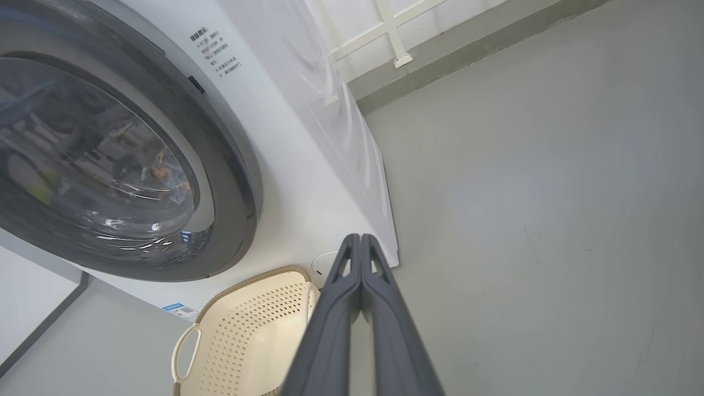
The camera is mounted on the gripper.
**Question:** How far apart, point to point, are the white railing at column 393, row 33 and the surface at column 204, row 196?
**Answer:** ~88.0 cm.

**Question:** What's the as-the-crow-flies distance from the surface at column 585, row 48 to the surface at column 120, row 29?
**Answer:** ~96.6 cm.

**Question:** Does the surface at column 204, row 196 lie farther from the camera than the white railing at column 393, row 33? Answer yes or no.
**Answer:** No.

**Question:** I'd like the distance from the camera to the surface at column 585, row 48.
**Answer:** ~67.5 cm.

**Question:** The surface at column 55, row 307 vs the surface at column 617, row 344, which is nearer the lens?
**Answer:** The surface at column 617, row 344.

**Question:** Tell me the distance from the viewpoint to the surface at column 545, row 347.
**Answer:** ~33.5 cm.

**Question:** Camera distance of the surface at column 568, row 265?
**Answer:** ~38.3 cm.

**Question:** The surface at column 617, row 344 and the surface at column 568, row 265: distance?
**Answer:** ~11.2 cm.

